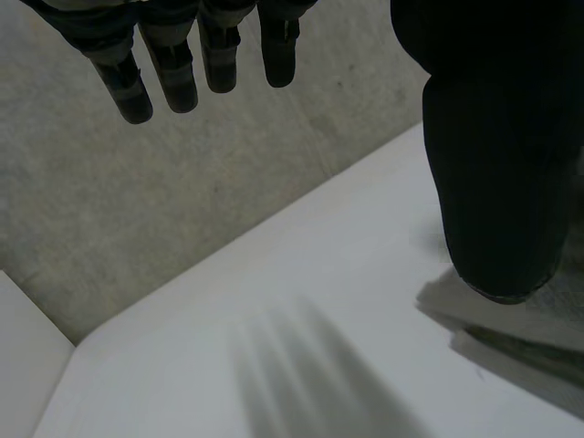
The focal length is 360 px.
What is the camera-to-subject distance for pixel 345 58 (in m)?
0.687

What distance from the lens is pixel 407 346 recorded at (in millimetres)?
271

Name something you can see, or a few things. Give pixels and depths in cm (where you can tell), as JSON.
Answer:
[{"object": "towel", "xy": [538, 323]}, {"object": "grey wall", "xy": [183, 202], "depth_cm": 64.8}]

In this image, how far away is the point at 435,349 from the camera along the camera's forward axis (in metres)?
0.256

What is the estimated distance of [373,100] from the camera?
72.2 centimetres

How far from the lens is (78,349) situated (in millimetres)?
603

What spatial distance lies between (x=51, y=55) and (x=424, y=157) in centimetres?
60.5

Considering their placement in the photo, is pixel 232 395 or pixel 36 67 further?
pixel 36 67

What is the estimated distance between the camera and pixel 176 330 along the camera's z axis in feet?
1.560

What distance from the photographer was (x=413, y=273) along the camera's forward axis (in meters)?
0.342

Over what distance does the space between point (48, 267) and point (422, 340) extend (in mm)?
611

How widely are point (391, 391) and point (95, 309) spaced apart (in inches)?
22.86

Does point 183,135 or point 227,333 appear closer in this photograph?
point 227,333

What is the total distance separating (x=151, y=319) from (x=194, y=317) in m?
0.108

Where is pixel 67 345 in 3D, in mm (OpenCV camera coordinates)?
(-384, 210, 603)

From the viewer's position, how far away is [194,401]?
33.2 centimetres

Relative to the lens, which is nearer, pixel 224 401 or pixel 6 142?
pixel 224 401

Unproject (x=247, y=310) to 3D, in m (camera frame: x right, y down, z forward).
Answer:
(-0.054, 0.106, 0.429)
